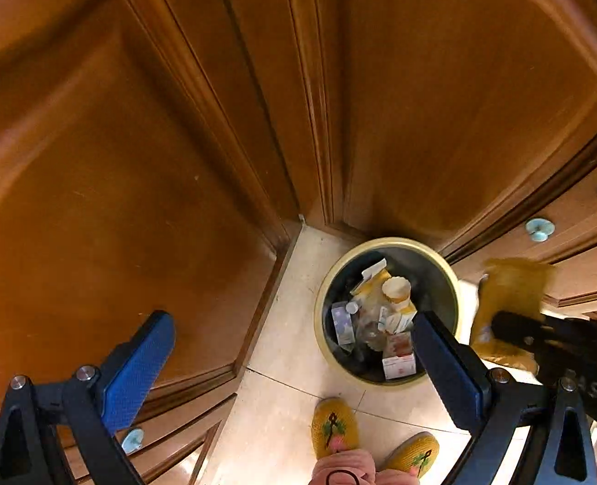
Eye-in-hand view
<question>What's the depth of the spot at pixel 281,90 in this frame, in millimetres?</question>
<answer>260 mm</answer>
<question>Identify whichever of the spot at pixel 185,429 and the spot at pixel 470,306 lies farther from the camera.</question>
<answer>The spot at pixel 470,306</answer>
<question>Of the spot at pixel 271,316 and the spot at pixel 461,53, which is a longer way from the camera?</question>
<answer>The spot at pixel 271,316</answer>
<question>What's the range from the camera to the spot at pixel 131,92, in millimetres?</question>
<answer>122 mm</answer>
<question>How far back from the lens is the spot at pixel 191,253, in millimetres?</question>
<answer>260 mm</answer>
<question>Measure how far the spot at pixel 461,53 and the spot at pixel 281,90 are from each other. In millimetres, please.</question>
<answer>179 mm</answer>
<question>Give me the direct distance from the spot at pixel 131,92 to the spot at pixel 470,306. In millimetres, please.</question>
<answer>662 mm</answer>
